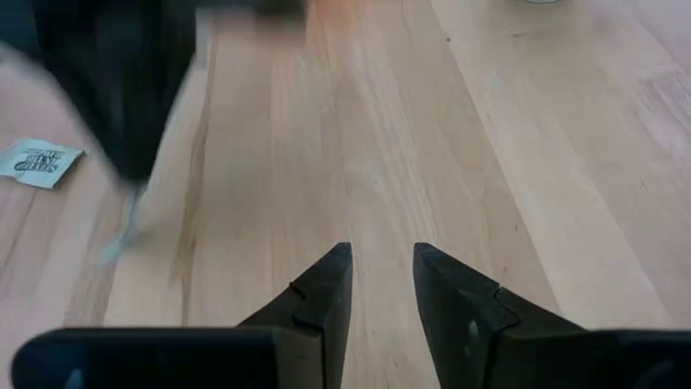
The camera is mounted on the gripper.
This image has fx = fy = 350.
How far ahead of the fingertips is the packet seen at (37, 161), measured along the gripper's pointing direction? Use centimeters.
14.6cm
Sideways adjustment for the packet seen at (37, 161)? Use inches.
Left: 9.2in
